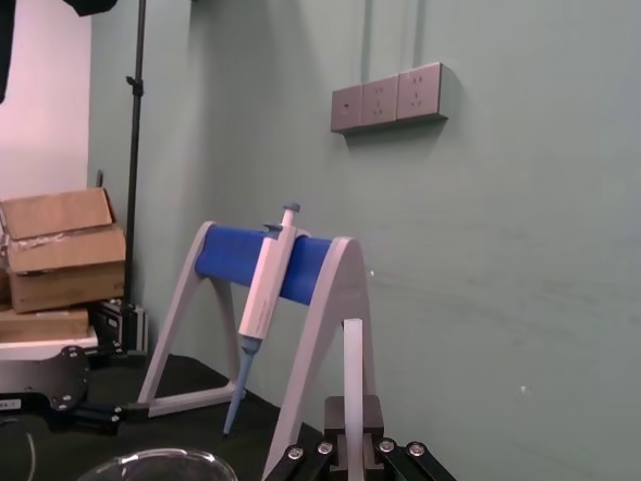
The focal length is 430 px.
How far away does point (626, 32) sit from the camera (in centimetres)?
56.4

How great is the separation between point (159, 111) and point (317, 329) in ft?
4.989

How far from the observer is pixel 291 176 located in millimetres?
1060

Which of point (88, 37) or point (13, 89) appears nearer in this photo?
point (13, 89)

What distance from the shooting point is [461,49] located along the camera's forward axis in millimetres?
736

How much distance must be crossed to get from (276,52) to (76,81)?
1.705 meters

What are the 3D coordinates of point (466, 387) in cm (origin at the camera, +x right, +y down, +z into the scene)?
(24.6, 24.9, 70.8)

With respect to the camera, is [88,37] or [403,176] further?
[88,37]

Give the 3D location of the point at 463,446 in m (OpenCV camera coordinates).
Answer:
(0.242, 0.349, 0.707)

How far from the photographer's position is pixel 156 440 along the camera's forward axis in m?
0.525

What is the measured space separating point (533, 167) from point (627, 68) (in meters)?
0.164

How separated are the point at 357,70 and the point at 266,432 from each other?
72.2cm

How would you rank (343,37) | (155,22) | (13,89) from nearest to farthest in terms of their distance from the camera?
(343,37) → (155,22) → (13,89)

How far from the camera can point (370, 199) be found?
0.875 m

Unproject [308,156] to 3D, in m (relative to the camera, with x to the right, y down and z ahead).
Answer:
(-0.028, -0.198, 1.018)

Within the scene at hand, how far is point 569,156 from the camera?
1.991 feet

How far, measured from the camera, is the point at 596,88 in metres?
0.585

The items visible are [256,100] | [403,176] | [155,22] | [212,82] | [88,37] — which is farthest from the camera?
[88,37]

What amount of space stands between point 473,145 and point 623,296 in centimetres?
31.8

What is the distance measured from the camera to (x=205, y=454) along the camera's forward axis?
289 millimetres

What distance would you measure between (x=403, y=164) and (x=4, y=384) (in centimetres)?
68.0

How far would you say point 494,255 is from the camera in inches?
26.88
